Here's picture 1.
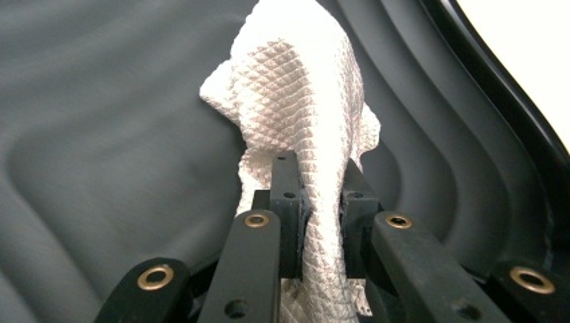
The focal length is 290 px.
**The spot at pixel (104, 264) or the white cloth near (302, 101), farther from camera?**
spot at pixel (104, 264)

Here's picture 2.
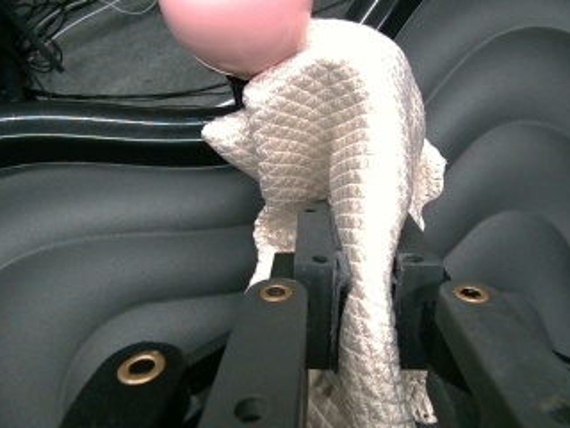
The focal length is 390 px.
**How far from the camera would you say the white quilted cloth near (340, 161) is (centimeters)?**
9.3

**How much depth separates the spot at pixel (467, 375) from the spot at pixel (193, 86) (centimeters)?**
126.3

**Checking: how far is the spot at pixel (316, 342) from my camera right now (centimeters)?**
8.1

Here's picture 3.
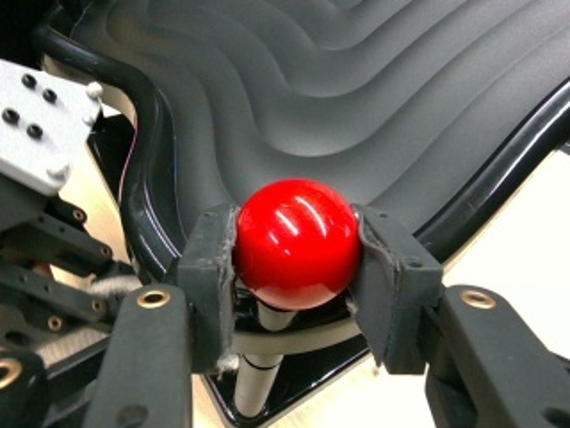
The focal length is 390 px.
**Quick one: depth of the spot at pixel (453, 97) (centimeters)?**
14.3

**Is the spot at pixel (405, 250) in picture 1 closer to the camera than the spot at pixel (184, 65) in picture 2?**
Yes

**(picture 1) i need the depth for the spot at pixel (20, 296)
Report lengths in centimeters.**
14.3

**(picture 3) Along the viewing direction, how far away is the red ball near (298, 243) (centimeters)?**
8.8

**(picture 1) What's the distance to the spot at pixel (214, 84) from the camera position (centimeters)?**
14.7

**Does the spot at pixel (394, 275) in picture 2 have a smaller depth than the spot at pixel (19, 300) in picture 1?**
Yes

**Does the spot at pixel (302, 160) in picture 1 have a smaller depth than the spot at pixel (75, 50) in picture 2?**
Yes

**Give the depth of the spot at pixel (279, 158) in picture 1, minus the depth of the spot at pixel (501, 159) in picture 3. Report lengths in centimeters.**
-2.2

